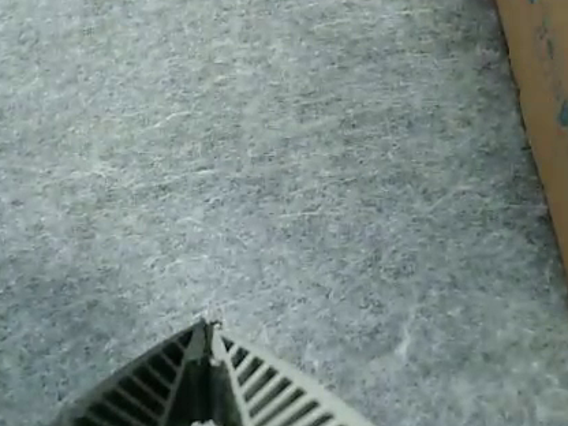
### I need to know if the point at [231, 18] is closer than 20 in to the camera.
yes

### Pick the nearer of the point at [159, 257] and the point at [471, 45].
the point at [159, 257]

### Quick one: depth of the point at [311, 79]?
9.0 in

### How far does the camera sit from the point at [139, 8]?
9.5 in

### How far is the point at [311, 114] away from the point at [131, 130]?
2.5 in

